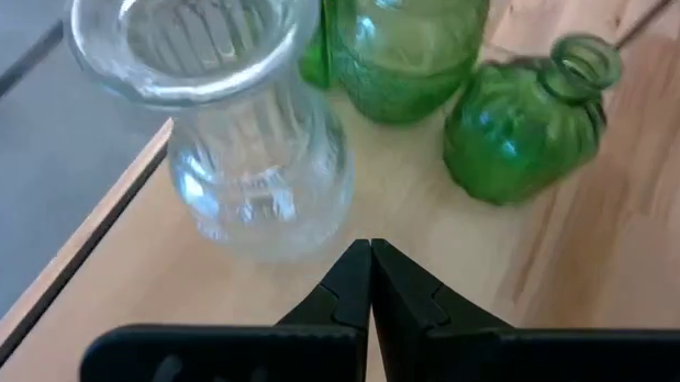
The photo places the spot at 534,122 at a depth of 15.3 centimeters.
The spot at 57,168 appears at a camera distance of 119.7 centimeters.
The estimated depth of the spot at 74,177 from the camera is 118.6 centimeters.
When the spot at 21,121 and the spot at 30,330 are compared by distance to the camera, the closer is the spot at 30,330.
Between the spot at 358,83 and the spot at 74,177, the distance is 134.9 centimeters.
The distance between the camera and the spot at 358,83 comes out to 18.3 centimeters.
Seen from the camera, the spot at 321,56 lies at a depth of 19.5 centimeters.
